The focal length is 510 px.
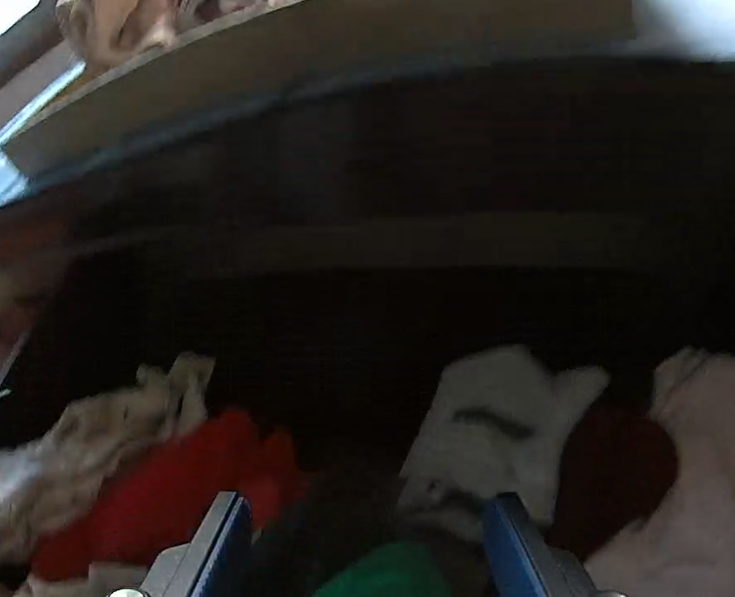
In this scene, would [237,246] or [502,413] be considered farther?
[237,246]

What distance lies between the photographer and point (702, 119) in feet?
0.36

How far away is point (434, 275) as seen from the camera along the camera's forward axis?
0.924 feet

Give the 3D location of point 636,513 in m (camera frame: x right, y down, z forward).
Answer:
(0.100, 0.076, 0.157)

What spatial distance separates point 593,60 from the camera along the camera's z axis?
112 millimetres

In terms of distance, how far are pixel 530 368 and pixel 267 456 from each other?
130 millimetres

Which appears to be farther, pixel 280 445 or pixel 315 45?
pixel 280 445

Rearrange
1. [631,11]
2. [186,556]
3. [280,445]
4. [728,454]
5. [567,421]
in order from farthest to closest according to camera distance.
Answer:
1. [280,445]
2. [567,421]
3. [728,454]
4. [631,11]
5. [186,556]

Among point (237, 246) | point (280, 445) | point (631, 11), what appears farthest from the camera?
point (237, 246)

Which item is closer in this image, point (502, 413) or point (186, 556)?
point (186, 556)

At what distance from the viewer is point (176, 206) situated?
20.3 centimetres

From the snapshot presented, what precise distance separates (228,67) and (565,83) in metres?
0.11

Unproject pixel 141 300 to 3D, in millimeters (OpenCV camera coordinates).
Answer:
(-165, -2, 351)

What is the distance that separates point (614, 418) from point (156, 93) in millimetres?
223

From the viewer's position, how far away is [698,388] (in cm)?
16.9

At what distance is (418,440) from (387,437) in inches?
0.61

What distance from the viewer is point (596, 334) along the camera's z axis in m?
0.22

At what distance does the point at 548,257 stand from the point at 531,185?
109 mm

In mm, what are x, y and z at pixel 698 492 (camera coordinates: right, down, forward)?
(114, 62, 139)

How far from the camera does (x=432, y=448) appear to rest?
212mm

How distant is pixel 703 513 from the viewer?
13.2 cm

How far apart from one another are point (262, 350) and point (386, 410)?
89mm

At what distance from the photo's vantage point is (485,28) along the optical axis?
0.430 ft
